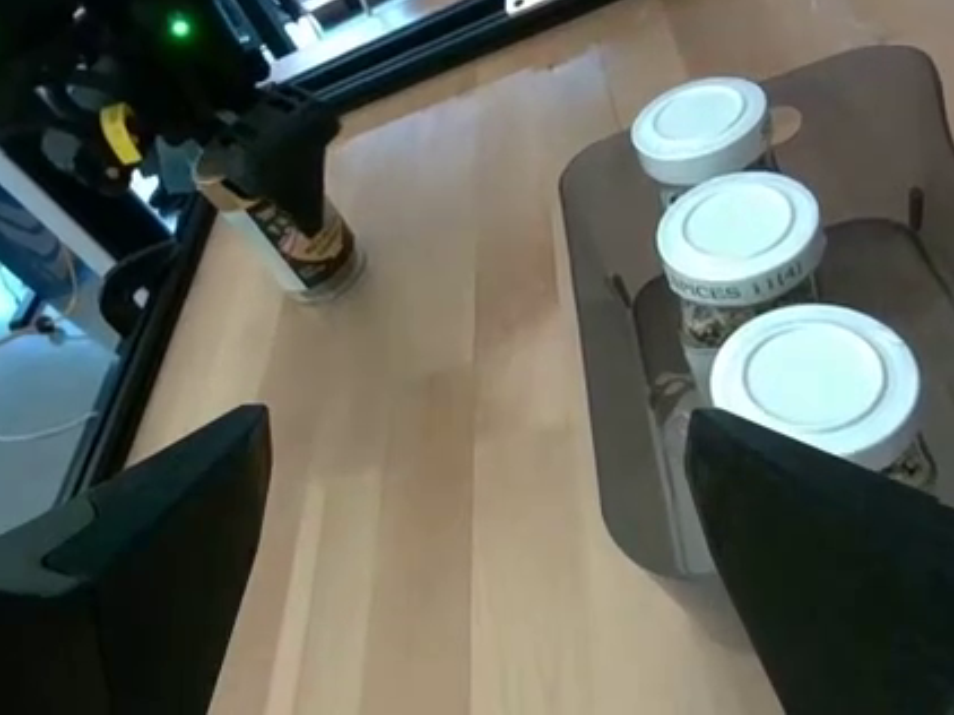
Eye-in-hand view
Query: Is the Euclidean distance from the gripper fingertips to the round jar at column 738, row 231 greater than 23 centimeters?
Result: Nope
Query: If the lid at column 814, row 374 had to go to where the round jar at column 738, row 231 is, what would the move be in the camera's left/right, up/down and forward/back directions?
Result: Left: 0.1 centimeters, then up: 3.9 centimeters, then forward: 3.7 centimeters
